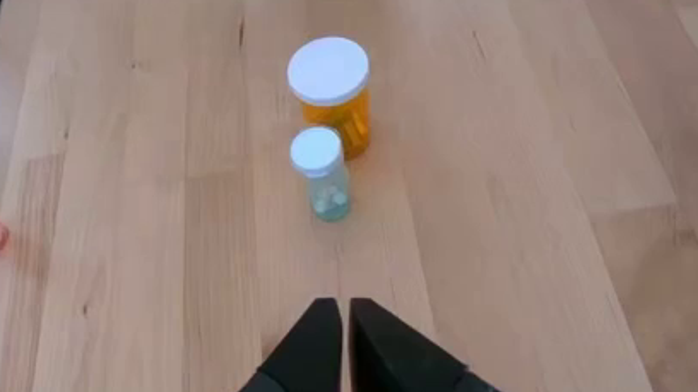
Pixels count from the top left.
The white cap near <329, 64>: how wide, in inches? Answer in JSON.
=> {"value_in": 1.8}
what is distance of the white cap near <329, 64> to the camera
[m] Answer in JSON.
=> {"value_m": 0.306}
